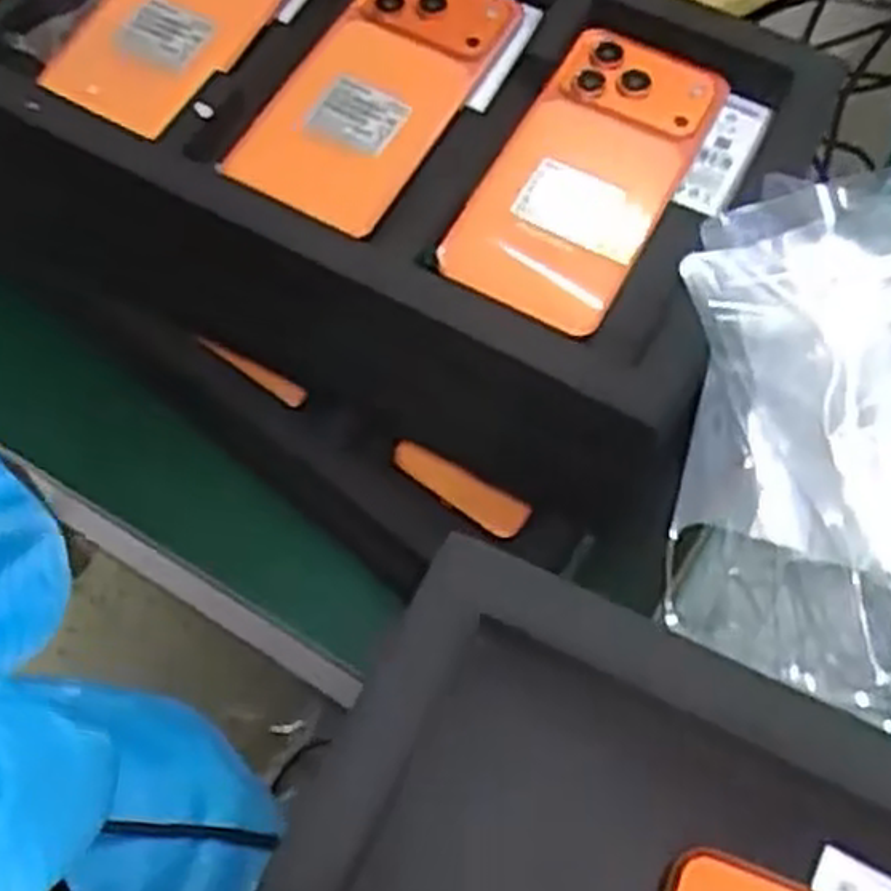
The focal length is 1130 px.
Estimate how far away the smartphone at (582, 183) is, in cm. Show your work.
Edges: (662, 51), (511, 310)
Actual span across the view: about 13.4 cm
Span in the image = sqrt((662 - 511)^2 + (310 - 51)^2) = 300 px
Depth = focal length * actual span / span in the image = 1130 * 13.4 / 300 = 50.5 cm
